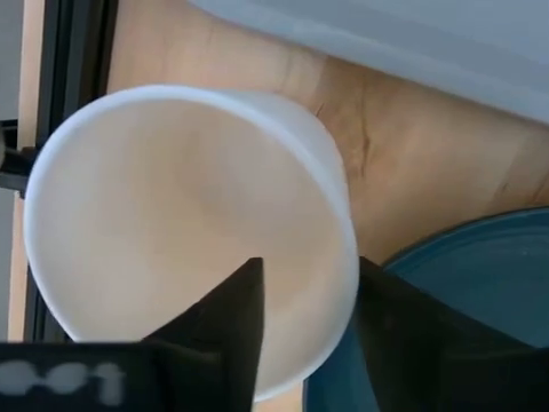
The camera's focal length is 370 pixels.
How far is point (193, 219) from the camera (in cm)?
15.4
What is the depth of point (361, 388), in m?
0.185
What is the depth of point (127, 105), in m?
0.082
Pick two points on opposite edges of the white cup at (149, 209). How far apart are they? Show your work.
Actual span ~ 8.0 cm
Endpoints: (32, 170), (358, 279)
Span in the image = sqrt((358 - 32)**2 + (279 - 170)**2) = 344 px
